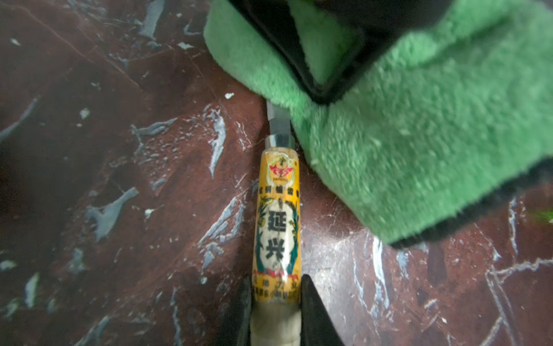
**Question:** Does the spot at (505,252) or the spot at (194,82) sit farther from the camera?
**Answer:** the spot at (505,252)

**Question:** Is the spot at (110,205) less than 7 cm away from where the picture was taken?
**Answer:** no

**Question:** Camera distance of the spot at (144,175)?
**Answer:** approx. 10.1 cm

**Question:** Distance between the spot at (110,205) and the spot at (321,215) please
**Answer:** approx. 11.1 cm

